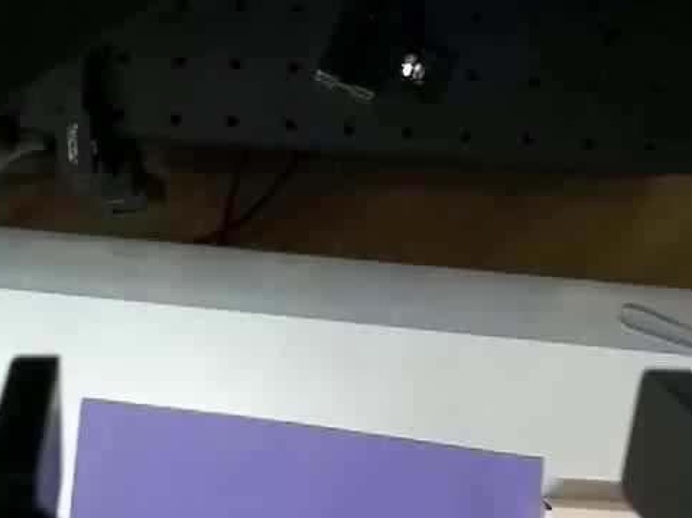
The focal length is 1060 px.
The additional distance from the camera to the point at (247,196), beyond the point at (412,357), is 24.7 inches.
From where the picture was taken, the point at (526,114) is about 22.4 inches away.
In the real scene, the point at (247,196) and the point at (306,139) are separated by 26.0 inches, point to point.
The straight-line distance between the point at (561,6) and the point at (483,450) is 9.4 inches.
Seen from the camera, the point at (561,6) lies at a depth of 22.2 inches.
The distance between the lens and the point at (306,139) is 22.5 inches.
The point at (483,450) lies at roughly 23.7 inches from the camera.
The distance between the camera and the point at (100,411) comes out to 23.3 inches.
